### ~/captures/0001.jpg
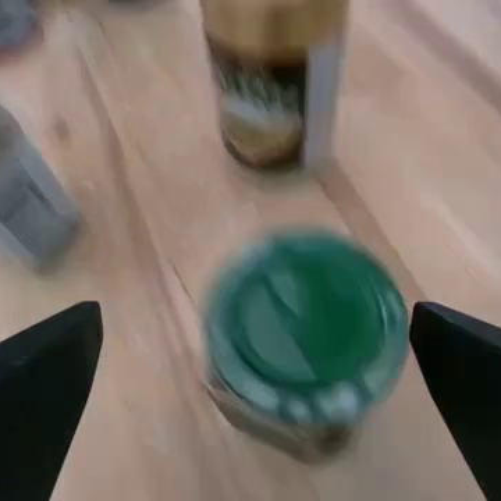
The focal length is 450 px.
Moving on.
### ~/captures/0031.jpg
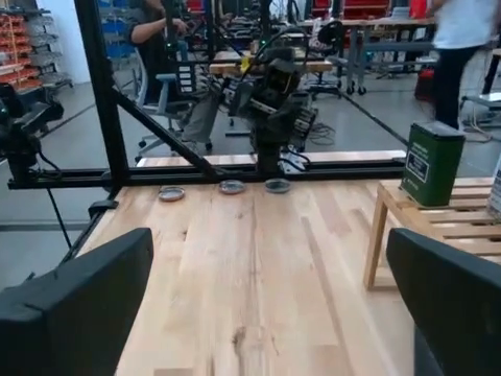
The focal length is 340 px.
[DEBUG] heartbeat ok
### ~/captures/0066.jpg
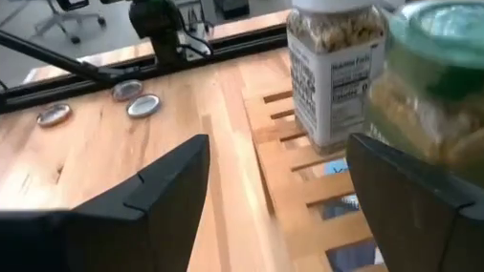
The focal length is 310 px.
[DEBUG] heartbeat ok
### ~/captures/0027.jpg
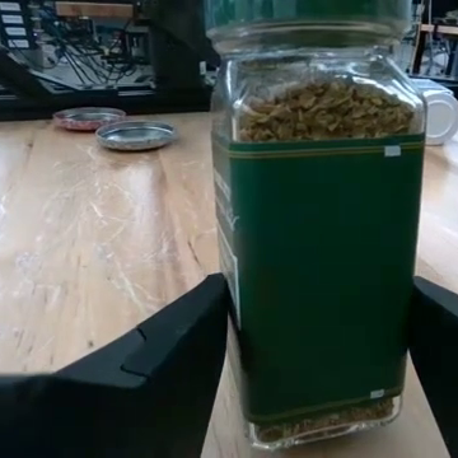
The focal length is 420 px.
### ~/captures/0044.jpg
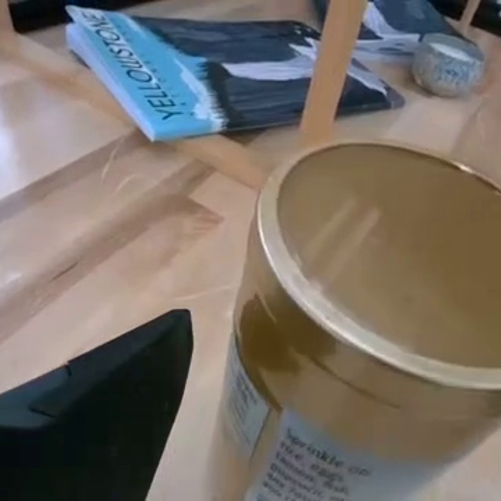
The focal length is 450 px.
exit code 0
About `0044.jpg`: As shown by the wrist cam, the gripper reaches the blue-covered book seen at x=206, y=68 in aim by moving up.
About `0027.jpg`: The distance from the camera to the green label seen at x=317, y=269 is 8.7 centimeters.
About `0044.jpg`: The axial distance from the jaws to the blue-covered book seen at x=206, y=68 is 24.5 centimeters.
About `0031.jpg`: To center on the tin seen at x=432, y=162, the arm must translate right.
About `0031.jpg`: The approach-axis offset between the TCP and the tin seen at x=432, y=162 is 23.8 centimeters.
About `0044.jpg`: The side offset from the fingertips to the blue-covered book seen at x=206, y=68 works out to 7.0 centimeters left.
